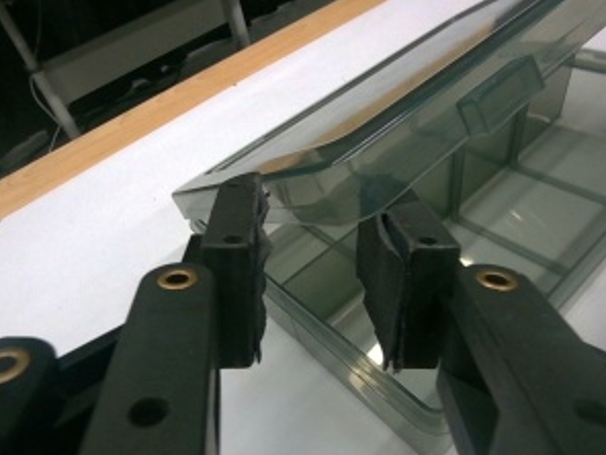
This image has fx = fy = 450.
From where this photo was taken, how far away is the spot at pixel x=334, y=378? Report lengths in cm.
16.8 centimeters.
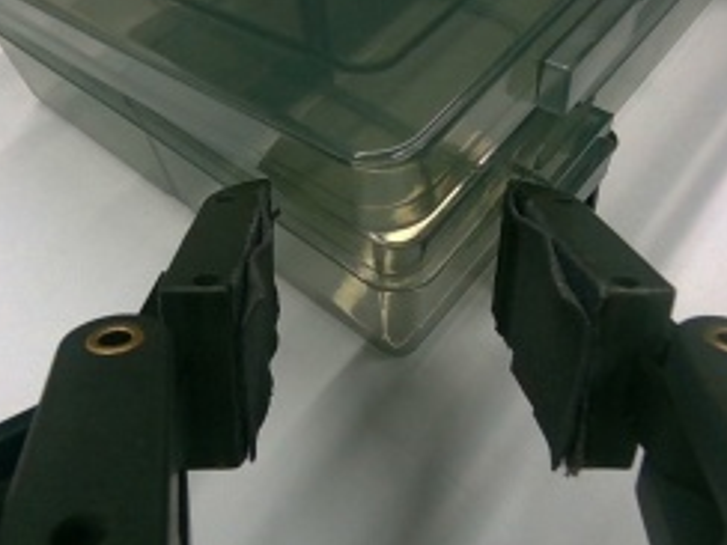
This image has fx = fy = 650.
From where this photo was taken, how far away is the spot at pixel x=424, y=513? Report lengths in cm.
11.0 centimeters.
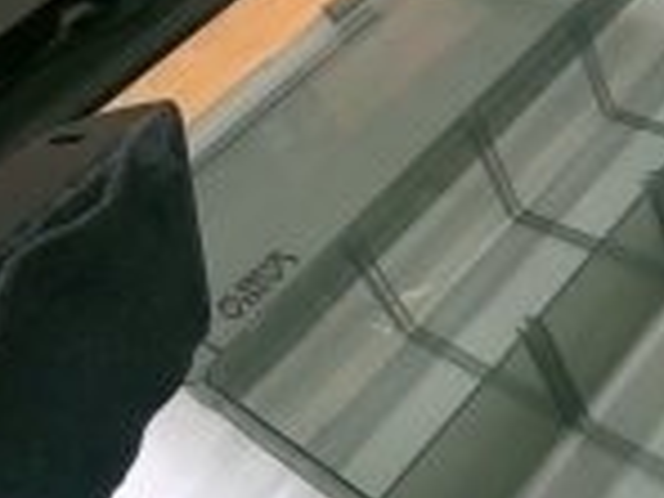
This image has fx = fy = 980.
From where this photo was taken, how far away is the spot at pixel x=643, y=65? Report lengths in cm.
30.7 centimeters.
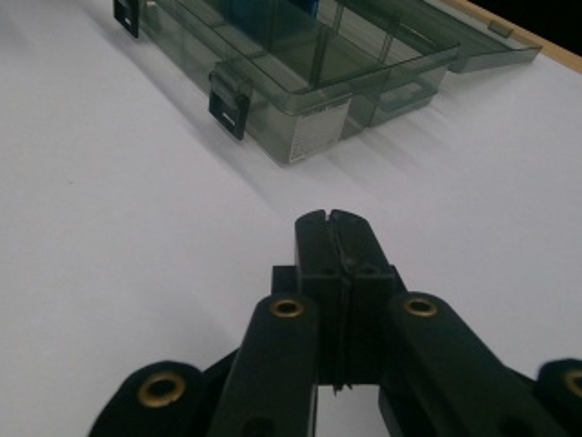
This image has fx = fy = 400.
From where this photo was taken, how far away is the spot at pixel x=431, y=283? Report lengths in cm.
16.8 centimeters.
